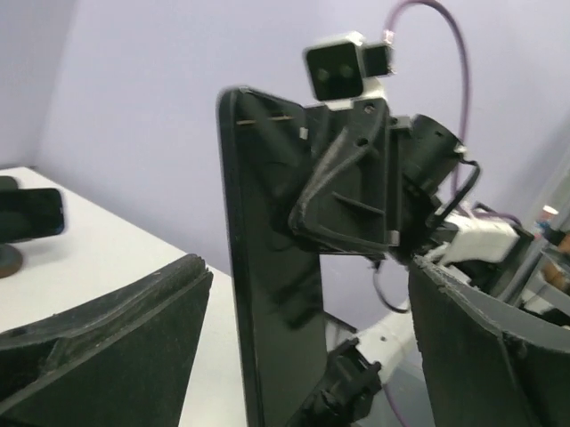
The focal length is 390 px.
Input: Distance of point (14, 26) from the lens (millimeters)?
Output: roughly 727 mm
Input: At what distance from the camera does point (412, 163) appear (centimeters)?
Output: roughly 30.9 cm
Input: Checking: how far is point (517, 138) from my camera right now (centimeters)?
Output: roughly 73.5 cm
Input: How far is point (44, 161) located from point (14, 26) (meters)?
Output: roughly 0.304 m
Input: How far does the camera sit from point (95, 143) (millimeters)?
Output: roughly 886 mm
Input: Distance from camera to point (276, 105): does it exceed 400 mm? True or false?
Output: false
